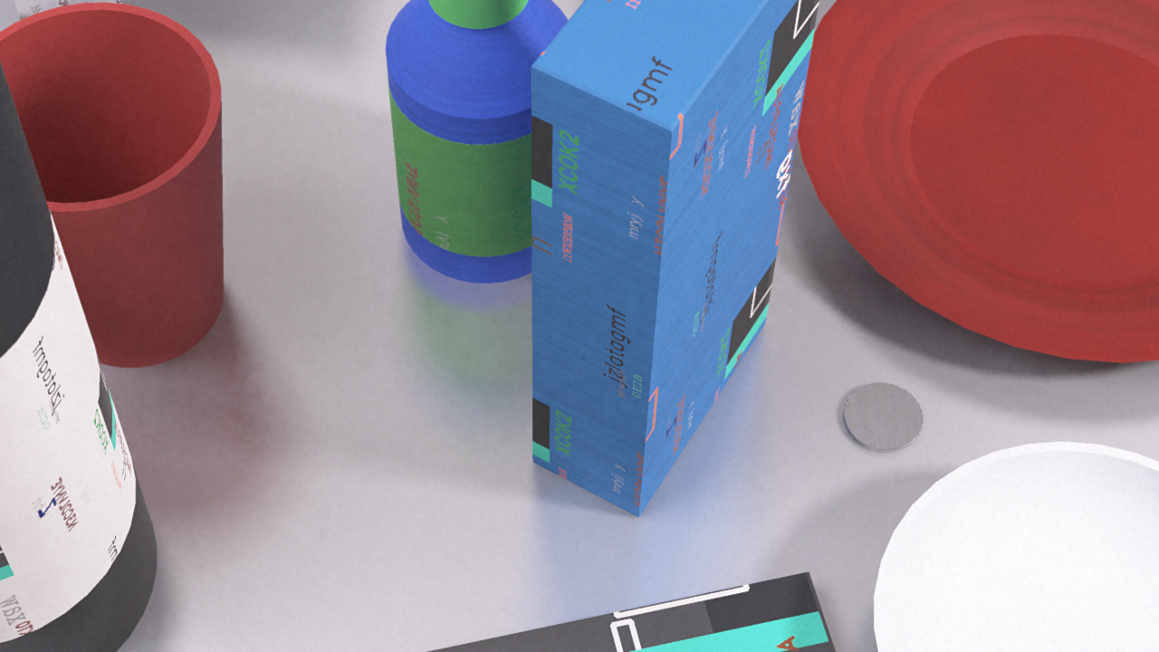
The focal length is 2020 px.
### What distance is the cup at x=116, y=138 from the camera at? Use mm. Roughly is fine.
about 635 mm

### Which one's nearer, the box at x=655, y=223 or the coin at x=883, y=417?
the box

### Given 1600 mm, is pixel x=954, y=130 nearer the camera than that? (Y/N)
Y

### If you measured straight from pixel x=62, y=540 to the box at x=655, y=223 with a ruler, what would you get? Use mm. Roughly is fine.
about 176 mm

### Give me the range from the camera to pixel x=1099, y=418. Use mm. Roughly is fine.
about 637 mm

